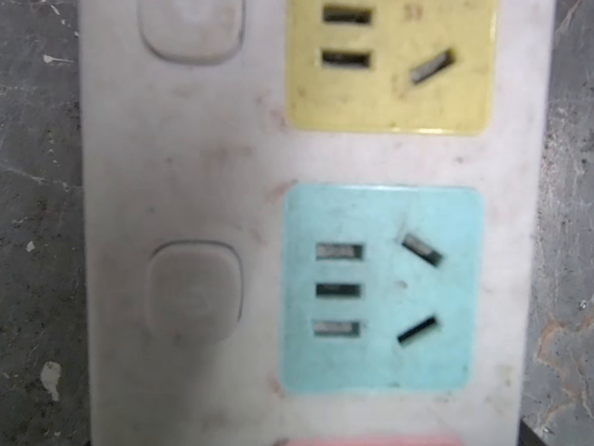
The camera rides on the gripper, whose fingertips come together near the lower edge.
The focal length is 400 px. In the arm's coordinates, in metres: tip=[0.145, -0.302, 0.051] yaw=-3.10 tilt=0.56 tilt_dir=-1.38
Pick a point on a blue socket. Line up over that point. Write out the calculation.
Blue socket: pixel (382, 290)
Spot straight below the gripper: (322, 379)
Gap right in the image ≈ 0.015 m
Gap up in the image ≈ 0.036 m
Image right, in the arm's axes = (cos(yaw), sin(yaw)) = (cos(-3.10), sin(-3.10)) = (-0.999, -0.042)
Image up, in the arm's axes = (-sin(yaw), cos(yaw)) = (0.042, -0.999)
Move = gap right × image right + gap up × image up = 0.015 × (-0.999, -0.042) + 0.036 × (0.042, -0.999) = (-0.013, -0.037) m
New position = tip + move = (0.145, -0.302) + (-0.013, -0.037) = (0.132, -0.339) m
Distance to move = √((-0.013)² + (-0.037)²) = 0.039 m
Already lined up (within 0.02 m)? 0.039 ≥ 0.02, so no
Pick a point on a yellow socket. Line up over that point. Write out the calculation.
Yellow socket: pixel (390, 15)
Spot straight below the gripper: (322, 379)
Gap right in the image ≈ 0.016 m
Gap up in the image ≈ 0.072 m
Image right, in the arm's axes = (cos(yaw), sin(yaw)) = (cos(-3.10), sin(-3.10)) = (-0.999, -0.042)
Image up, in the arm's axes = (-sin(yaw), cos(yaw)) = (0.042, -0.999)
Move = gap right × image right + gap up × image up = 0.016 × (-0.999, -0.042) + 0.072 × (0.042, -0.999) = (-0.013, -0.073) m
New position = tip + move = (0.145, -0.302) + (-0.013, -0.073) = (0.132, -0.375) m
Distance to move = √((-0.013)² + (-0.073)²) = 0.074 m
Already lined up (within 0.02 m)? 0.074 ≥ 0.02, so no
